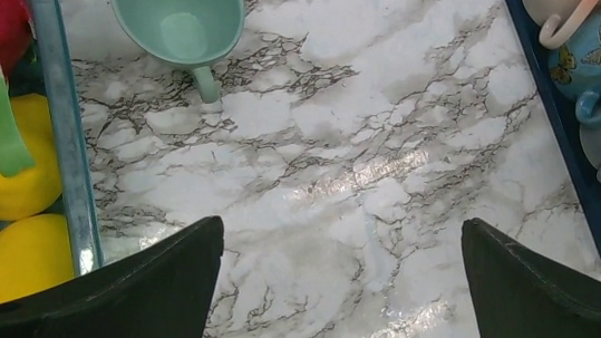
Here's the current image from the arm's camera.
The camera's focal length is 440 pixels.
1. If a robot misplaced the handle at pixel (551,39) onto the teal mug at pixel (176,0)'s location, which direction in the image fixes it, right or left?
right
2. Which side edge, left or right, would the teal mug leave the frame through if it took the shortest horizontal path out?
left
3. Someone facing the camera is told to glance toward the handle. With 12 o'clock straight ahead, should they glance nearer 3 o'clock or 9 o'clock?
9 o'clock
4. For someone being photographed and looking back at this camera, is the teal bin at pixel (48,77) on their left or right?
right
